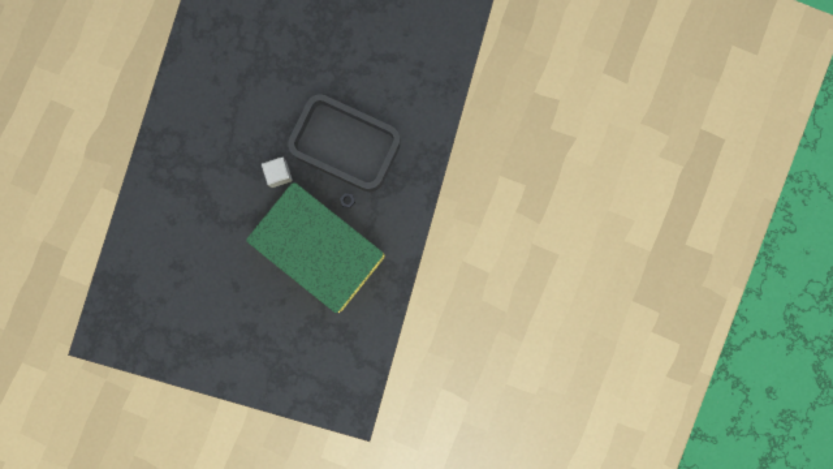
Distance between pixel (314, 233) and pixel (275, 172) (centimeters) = 7.2
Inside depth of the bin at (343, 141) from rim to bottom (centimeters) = 1.6
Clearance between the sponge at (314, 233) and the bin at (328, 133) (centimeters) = 2.4
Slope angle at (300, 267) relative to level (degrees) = 0
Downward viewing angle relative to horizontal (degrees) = 85
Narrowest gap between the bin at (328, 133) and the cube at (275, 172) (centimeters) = 0.9
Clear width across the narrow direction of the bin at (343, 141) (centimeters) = 5.4
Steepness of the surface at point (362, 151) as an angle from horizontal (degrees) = 0
